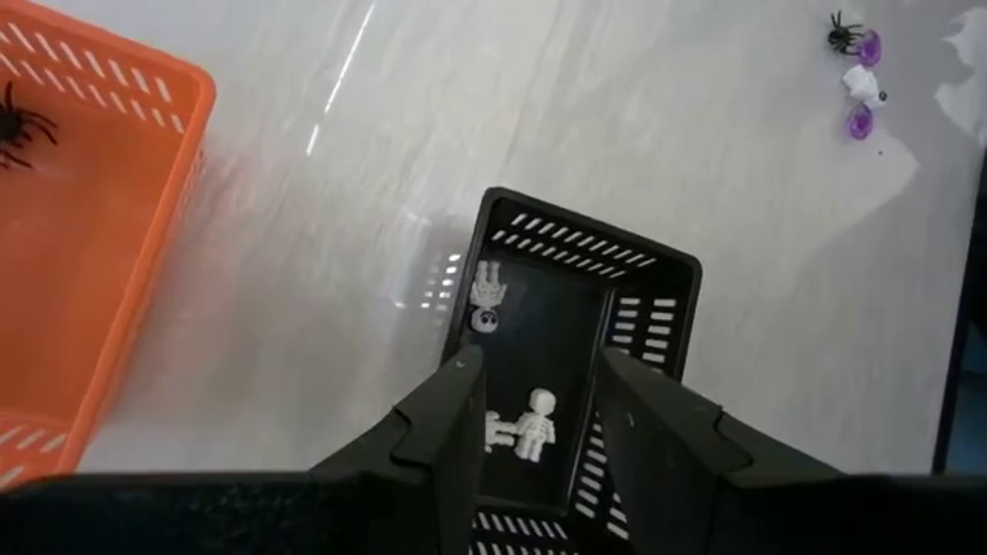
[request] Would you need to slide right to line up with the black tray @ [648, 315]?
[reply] yes
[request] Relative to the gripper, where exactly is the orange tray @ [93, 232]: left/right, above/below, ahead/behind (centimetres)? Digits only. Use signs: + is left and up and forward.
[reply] (17.5, 0.6, 9.9)
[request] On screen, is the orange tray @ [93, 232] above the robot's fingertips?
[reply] yes
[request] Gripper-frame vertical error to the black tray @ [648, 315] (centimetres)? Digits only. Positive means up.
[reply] -4.6
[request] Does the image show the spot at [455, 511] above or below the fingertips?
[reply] below
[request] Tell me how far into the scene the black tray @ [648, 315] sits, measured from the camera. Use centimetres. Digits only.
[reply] 25.2
